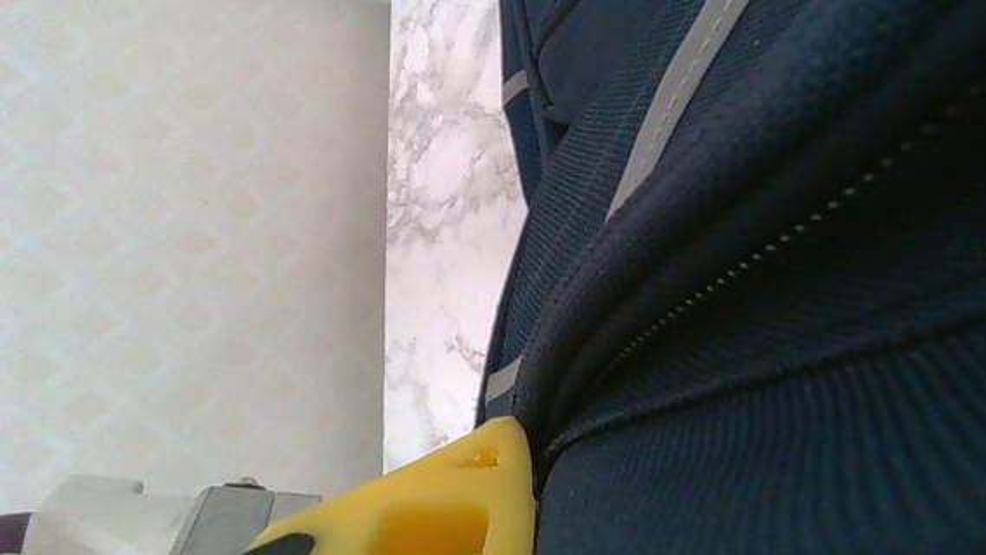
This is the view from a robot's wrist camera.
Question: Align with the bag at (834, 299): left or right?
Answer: right

